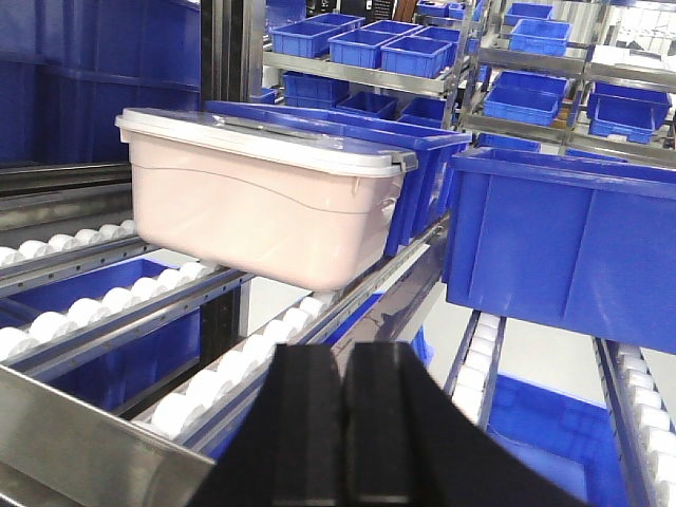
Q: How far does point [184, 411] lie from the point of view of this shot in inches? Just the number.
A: 12.9
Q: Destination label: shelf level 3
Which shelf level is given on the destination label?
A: The label gives shelf level 3.
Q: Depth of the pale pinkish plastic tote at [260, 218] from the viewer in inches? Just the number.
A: 21.3
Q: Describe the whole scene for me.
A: A pale pink plastic tote with a whitish lid sits on metal rails fitted with white rollers. Blue plastic bins stand beside it and fill the metal shelves in the background. The dark gripper reaches in from the bottom of the view.
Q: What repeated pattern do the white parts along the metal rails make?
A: Rows of small white rollers
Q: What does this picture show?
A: It shows a storage area with plastic bins on roller rails and shelves, seen from just behind a dark gripper.
